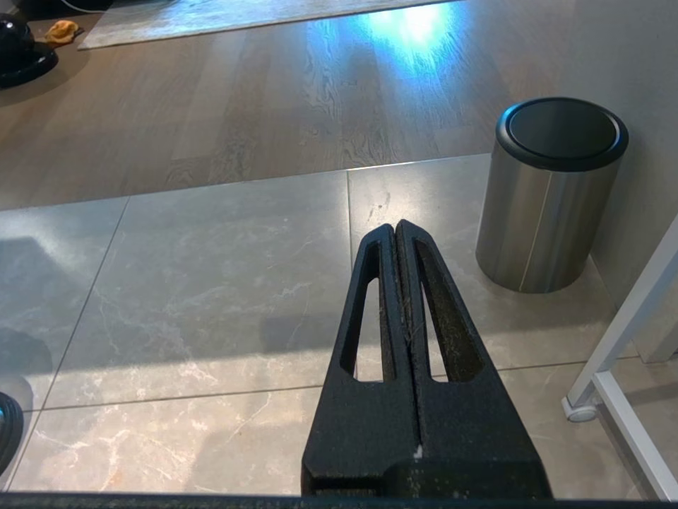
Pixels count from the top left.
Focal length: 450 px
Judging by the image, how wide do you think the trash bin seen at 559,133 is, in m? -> 0.190m
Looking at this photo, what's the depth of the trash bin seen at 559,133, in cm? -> 70.6cm
